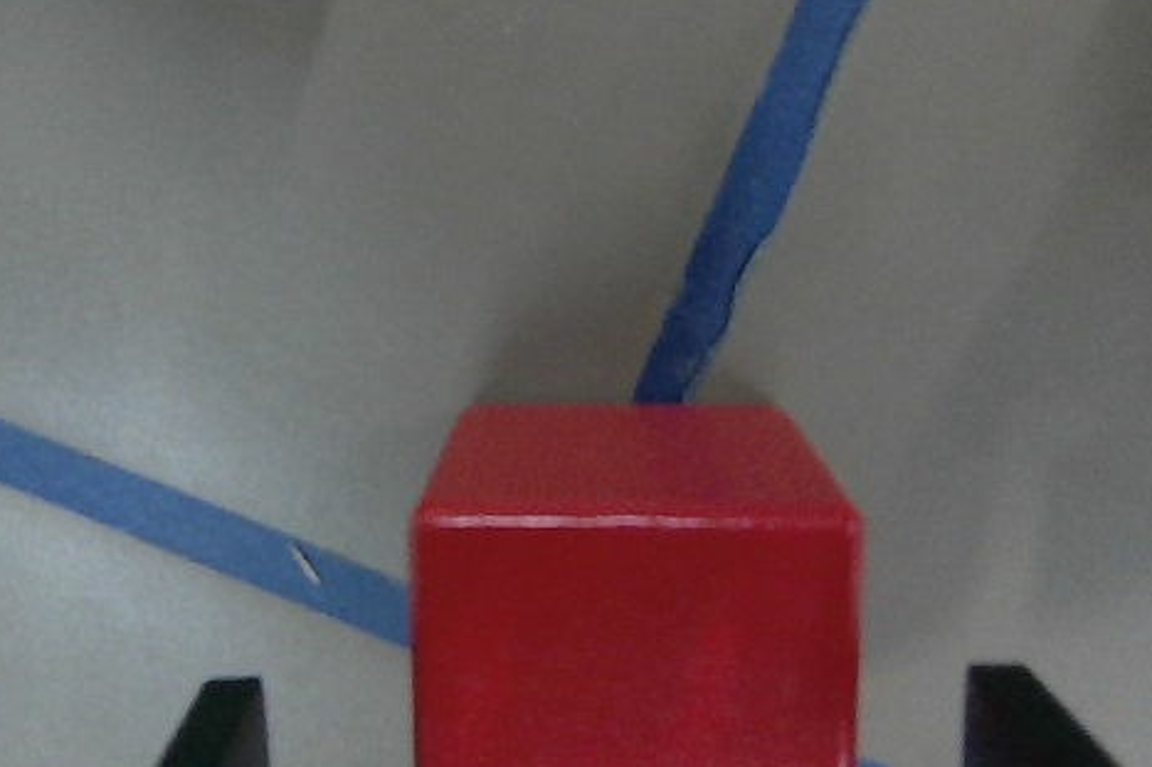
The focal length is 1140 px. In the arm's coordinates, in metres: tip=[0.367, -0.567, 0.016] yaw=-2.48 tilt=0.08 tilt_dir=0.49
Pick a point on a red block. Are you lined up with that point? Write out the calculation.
Red block: at (635, 652)
Going straight down, the gripper lands at: (610, 704)
Offset right in the picture ≈ 0.004 m
Offset up in the picture ≈ 0.023 m
Picture right, in the arm's axes = (cos(yaw), sin(yaw)) = (cos(-2.48), sin(-2.48)) = (-0.789, -0.614)
Picture up, in the arm's axes = (-sin(yaw), cos(yaw)) = (0.614, -0.789)
Move = offset right × picture right + offset up × picture up = 0.004 × (-0.789, -0.614) + 0.023 × (0.614, -0.789) = (0.011, -0.021) m
Target = tip + move = (0.367, -0.567) + (0.011, -0.021) = (0.378, -0.588) m
Distance to move = √(0.011² + (-0.021)²) = 0.024 m
Lined up (within 0.02 m)? 0.024 ≥ 0.02, so no
